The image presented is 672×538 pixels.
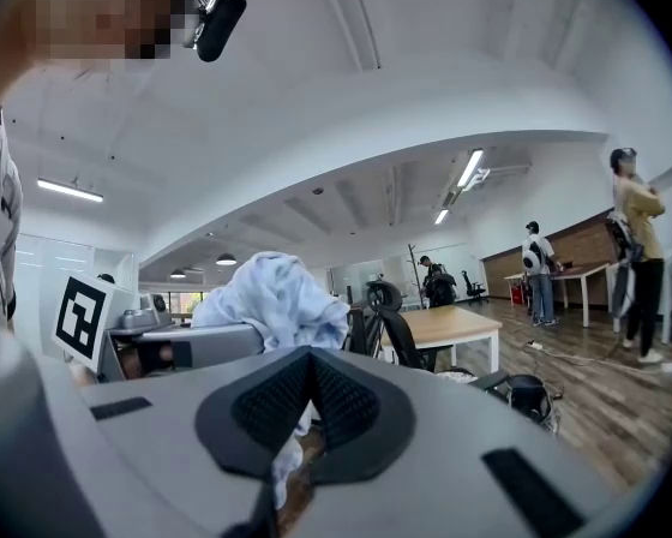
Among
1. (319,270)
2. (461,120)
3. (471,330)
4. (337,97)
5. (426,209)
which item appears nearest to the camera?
(471,330)

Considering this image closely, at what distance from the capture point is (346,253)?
20.995 feet

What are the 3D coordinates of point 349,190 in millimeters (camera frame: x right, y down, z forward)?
(347, -1853, 4080)

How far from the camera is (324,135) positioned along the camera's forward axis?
1.467m

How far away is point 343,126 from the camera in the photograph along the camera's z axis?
4.634 ft

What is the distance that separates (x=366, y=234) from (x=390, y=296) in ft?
18.678

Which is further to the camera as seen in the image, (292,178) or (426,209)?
(426,209)

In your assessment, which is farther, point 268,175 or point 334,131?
point 268,175

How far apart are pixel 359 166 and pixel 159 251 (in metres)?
3.432

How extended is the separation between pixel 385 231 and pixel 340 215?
5.892ft

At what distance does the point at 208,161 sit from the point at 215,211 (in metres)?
1.006

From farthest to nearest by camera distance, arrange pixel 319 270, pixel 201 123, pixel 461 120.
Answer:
1. pixel 319 270
2. pixel 201 123
3. pixel 461 120

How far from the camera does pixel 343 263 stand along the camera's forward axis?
21.035 ft

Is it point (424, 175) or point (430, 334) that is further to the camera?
point (424, 175)

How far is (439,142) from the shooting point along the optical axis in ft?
3.780

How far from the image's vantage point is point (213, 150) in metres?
1.992

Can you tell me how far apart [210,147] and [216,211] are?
123.5 centimetres

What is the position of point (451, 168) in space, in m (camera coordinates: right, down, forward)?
(2.649, -2.203, 3.441)

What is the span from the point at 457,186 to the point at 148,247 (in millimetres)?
6393

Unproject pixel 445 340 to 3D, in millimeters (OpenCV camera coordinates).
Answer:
(677, 438, 1007)

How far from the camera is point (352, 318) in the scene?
53.30 inches

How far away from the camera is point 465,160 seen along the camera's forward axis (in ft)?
9.426

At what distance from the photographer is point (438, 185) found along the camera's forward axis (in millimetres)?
4134
